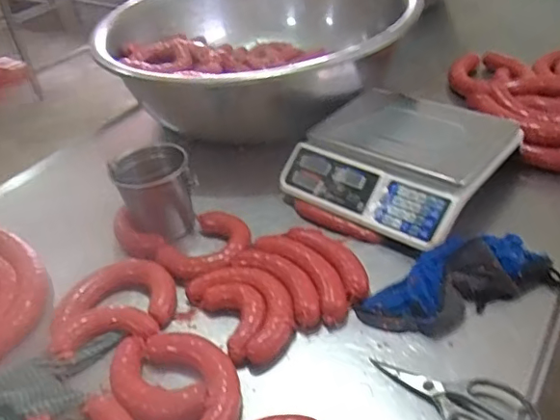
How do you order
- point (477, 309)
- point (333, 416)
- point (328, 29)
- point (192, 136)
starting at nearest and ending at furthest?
point (333, 416), point (477, 309), point (192, 136), point (328, 29)

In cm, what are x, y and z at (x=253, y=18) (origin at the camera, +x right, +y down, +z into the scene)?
(-6.8, -50.2, 141.4)

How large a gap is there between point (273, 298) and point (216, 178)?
455mm

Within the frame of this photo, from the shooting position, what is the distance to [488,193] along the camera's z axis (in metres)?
1.01

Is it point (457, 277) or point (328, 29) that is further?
point (328, 29)

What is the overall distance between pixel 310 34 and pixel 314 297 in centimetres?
84.2

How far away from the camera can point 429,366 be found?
2.291 feet

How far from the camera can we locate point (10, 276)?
89.1 cm

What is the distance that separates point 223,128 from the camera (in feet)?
3.79

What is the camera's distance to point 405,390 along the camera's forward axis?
2.188 feet

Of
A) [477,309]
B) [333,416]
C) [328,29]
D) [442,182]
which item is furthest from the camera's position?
[328,29]

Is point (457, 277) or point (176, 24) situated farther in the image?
point (176, 24)

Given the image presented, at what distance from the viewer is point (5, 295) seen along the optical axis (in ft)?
2.83

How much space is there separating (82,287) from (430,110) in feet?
2.13

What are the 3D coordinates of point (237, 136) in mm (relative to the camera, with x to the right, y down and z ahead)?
(-90, -158, 1153)

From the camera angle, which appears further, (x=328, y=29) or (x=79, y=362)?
(x=328, y=29)

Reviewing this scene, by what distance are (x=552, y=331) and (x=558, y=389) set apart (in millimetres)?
878

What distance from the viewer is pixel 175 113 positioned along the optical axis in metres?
1.16

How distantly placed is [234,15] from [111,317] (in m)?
0.93

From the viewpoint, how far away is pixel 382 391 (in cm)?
67.7

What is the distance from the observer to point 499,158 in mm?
905

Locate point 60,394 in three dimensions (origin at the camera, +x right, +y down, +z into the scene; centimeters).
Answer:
(-28.4, 23.9, 70.2)

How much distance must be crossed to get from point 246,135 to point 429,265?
51.8 cm
